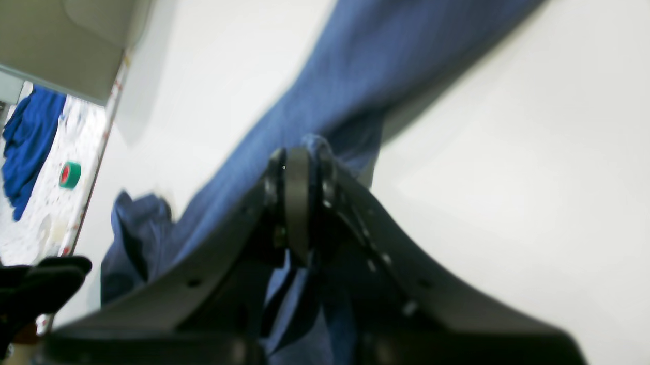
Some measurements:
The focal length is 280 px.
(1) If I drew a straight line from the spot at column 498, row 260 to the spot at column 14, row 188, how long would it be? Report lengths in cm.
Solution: 87.8 cm
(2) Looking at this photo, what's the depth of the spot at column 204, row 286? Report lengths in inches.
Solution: 2.2 in
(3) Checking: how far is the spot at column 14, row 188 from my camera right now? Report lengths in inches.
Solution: 23.3 in
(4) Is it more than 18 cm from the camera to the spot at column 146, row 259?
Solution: yes
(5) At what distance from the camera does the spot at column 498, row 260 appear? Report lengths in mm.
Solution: 152 mm
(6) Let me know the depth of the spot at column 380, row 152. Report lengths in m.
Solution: 0.194 m
